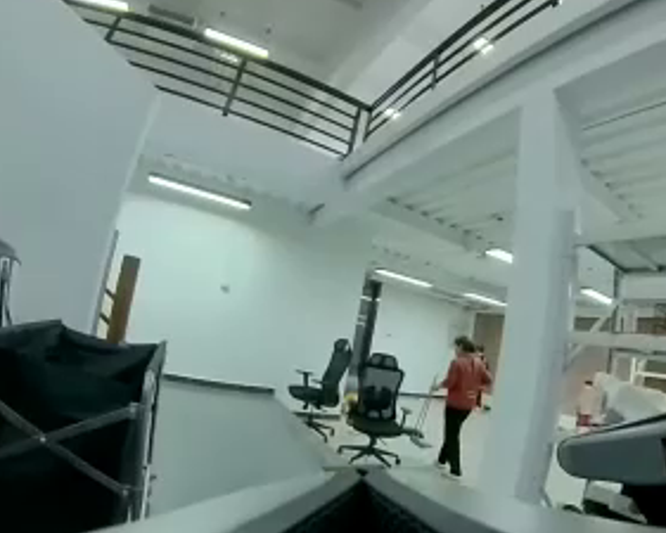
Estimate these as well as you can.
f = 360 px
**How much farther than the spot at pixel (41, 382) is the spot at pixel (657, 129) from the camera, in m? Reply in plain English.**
Depth-wise, the spot at pixel (657, 129) exceeds the spot at pixel (41, 382) by 1.05 m.

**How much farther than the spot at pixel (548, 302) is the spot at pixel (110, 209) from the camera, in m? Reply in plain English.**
Depth-wise, the spot at pixel (110, 209) exceeds the spot at pixel (548, 302) by 0.25 m.

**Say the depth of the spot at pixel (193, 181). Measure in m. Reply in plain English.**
The spot at pixel (193, 181) lies at roughly 4.28 m from the camera.

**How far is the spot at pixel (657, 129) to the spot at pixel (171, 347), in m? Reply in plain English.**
From the spot at pixel (657, 129) to the spot at pixel (171, 347) it is 5.00 m.

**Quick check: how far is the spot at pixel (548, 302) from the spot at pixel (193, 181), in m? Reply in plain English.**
distance from the spot at pixel (548, 302) to the spot at pixel (193, 181) is roughly 4.11 m

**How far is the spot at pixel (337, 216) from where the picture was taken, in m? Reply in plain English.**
Along the camera's viewing axis, the spot at pixel (337, 216) is 4.39 m out.

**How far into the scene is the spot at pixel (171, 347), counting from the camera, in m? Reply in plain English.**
The distance from the camera to the spot at pixel (171, 347) is 4.06 m.

